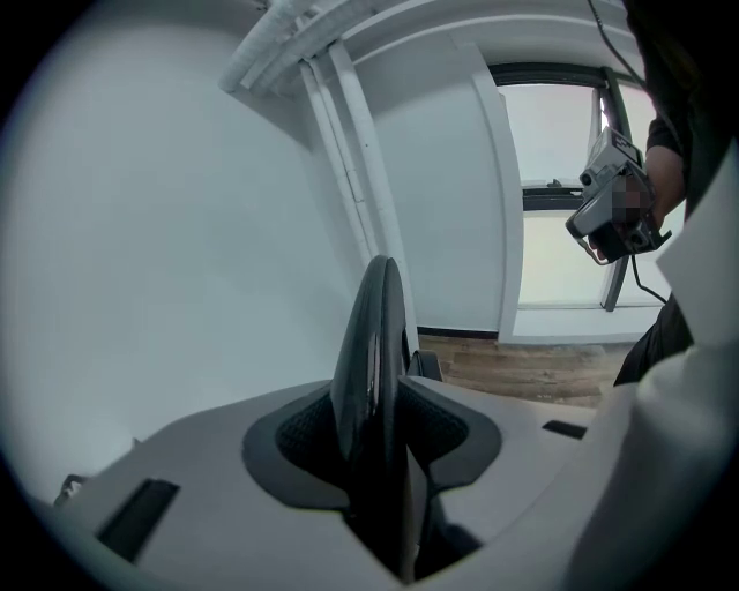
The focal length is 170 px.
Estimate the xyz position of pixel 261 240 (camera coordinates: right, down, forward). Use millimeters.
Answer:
(-554, -277, 789)

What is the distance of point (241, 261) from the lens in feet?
2.334

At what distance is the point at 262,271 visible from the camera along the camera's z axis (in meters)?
0.802

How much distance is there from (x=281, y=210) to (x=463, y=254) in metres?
1.101

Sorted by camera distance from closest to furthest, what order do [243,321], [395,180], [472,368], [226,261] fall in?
[226,261]
[243,321]
[395,180]
[472,368]

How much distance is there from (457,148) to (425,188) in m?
0.280

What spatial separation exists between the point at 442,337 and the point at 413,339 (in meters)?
0.316

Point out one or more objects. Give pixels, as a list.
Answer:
- panel [372,345]

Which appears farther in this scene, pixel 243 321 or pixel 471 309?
pixel 471 309

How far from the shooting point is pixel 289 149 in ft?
2.814

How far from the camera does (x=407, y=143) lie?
767mm

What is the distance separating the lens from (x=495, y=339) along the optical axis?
3.708ft

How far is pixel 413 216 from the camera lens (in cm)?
98.0

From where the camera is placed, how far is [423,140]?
28.56 inches

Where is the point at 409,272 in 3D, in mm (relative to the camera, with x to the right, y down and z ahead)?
(277, -151, 1193)

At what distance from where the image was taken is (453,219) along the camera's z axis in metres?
0.894

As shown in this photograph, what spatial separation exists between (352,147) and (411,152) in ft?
1.065

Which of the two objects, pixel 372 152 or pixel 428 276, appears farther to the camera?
pixel 428 276
